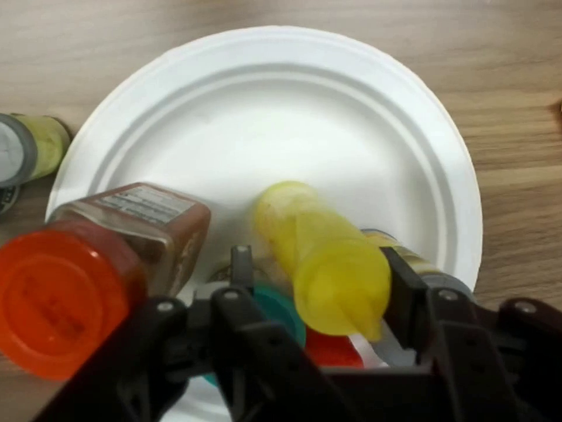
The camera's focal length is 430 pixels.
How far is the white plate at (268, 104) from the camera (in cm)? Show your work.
Actual size ≈ 19.3 cm
Edge pixels: (60, 169), (467, 153)
Size in the image = √((467 − 60)² + (169 − 153)²) = 407 px
Depth = focal length × actual size / size in the image = 430 × 19.3 / 407 = 20.4 cm
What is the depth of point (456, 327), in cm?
10.2
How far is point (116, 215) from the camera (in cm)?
14.3
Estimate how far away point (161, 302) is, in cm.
11.8
